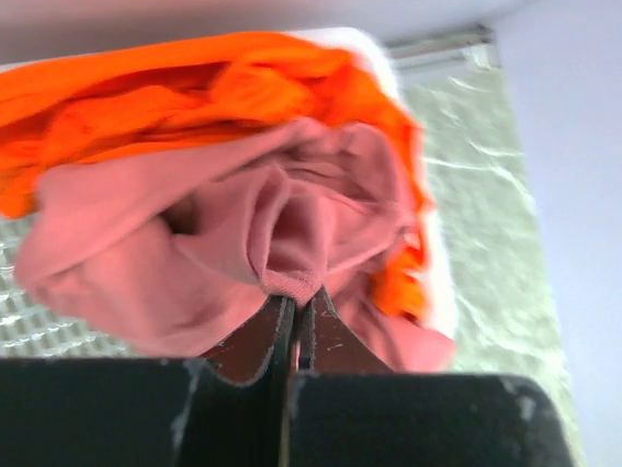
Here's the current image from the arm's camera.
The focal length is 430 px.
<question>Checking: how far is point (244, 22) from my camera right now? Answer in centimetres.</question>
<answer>Estimated at 29.5 cm.</answer>
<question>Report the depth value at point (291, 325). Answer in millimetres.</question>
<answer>About 104 mm from the camera.</answer>
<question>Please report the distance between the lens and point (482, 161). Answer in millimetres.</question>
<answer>529 mm or so.</answer>
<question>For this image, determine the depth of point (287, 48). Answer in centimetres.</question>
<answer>Maybe 24.0 cm.</answer>
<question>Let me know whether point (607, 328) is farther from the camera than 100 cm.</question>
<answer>No</answer>
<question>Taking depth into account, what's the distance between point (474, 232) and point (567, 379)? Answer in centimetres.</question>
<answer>My estimate is 30.1 cm.</answer>
